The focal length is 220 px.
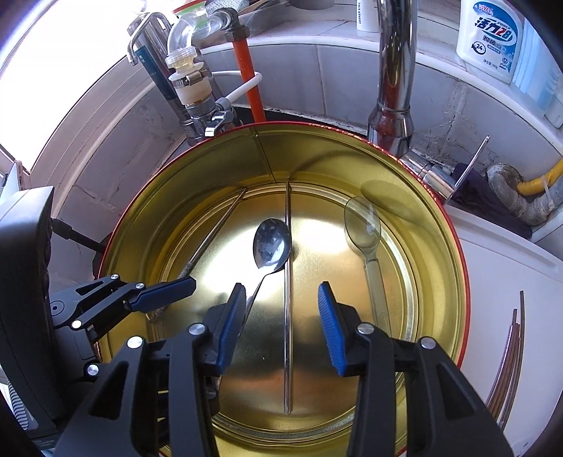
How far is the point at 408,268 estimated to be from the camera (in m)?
0.16

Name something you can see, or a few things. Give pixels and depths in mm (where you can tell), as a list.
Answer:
- detergent bottle (493, 35)
- clear plastic spoon (364, 225)
- round gold tin (436, 264): 118 mm
- metal spoon (271, 243): 185 mm

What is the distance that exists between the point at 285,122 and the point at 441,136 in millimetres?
236

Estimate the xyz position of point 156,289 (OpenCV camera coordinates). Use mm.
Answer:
(-96, 42, 137)

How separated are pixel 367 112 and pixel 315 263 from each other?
0.25 m

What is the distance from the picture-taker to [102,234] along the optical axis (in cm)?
32.7

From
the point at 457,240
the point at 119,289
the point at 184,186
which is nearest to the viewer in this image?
the point at 457,240

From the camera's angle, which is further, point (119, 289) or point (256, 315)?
point (256, 315)

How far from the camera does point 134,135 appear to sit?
316 millimetres

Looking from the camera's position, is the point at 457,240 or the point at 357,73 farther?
the point at 357,73

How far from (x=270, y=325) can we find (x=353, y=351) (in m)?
0.12

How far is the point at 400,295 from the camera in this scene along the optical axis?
15.9cm

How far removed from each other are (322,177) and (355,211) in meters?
0.05

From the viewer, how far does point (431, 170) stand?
0.521 feet

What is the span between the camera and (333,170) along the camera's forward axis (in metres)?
0.19

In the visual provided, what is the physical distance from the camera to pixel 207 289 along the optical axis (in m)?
0.20

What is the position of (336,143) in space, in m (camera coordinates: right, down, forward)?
(0.041, -0.070, 0.154)

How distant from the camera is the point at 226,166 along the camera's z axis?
20.5 centimetres
